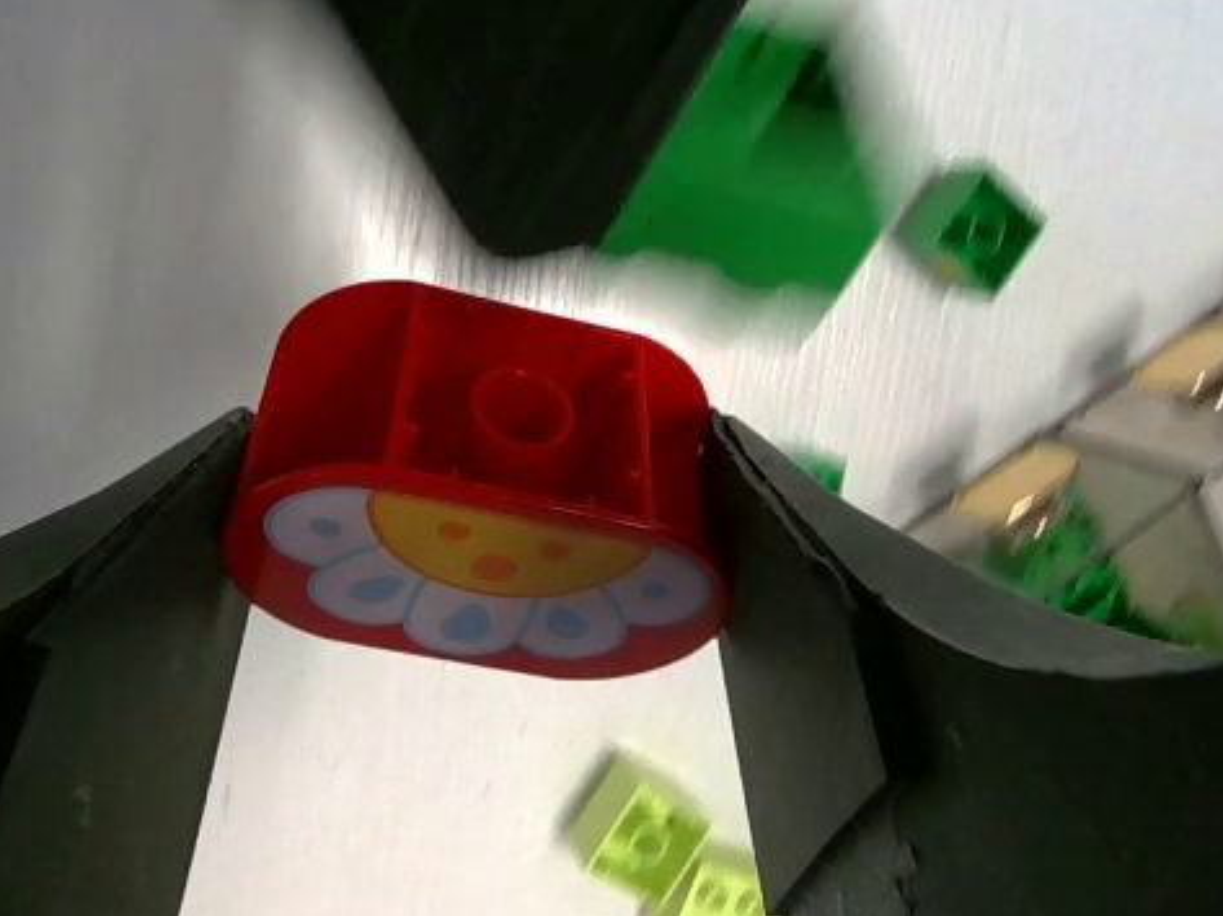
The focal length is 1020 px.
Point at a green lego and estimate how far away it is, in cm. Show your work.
Location: (968, 229)
Opposite edges: (925, 186), (1009, 270)
Size in pixels = √((1009 - 925)² + (270 - 186)²) = 119 px
Real size ≈ 3.8 cm
Distance from the camera = focal length × real size / size in pixels = 1020 × 3.8 / 119 = 32.6 cm
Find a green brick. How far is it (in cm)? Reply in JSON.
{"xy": [720, 891], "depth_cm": 33.0}
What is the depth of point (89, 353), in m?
0.283
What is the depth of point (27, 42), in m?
0.271
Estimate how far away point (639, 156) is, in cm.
8.2
